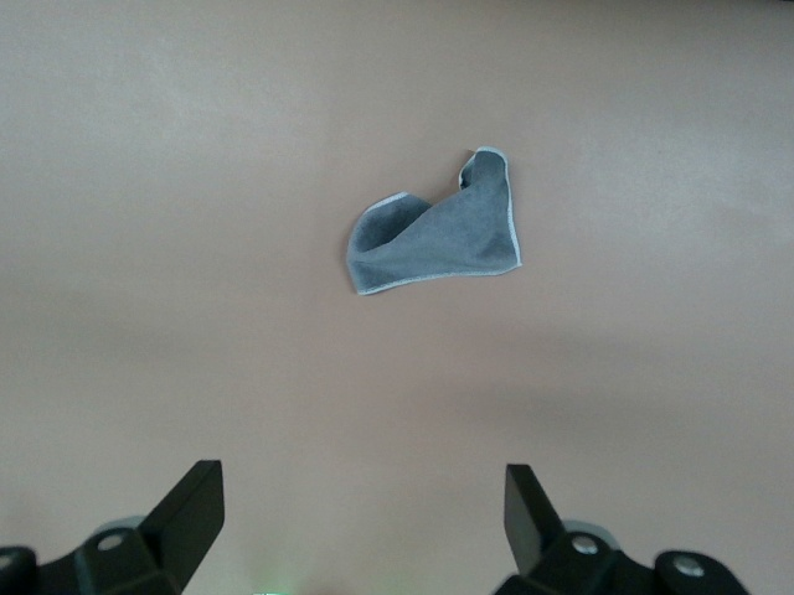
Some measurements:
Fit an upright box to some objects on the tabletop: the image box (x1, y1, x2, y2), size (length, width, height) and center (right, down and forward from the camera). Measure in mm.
blue cloth: [347, 146, 521, 295]; [197, 140, 56]; [36, -79, 545] mm

